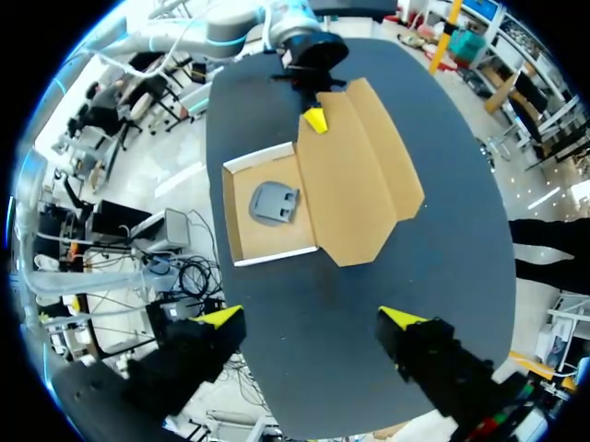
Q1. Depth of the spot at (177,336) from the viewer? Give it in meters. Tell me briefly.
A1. The depth of the spot at (177,336) is 0.060 m.

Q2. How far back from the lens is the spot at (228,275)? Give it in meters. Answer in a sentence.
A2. From the lens, the spot at (228,275) is about 0.351 m away.

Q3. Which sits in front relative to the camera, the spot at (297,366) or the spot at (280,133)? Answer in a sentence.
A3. The spot at (297,366) and the spot at (280,133) differ in depth, and the closer of them is the spot at (297,366).

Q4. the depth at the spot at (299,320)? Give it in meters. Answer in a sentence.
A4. The z-distance from the camera to the spot at (299,320) is 0.327 m.

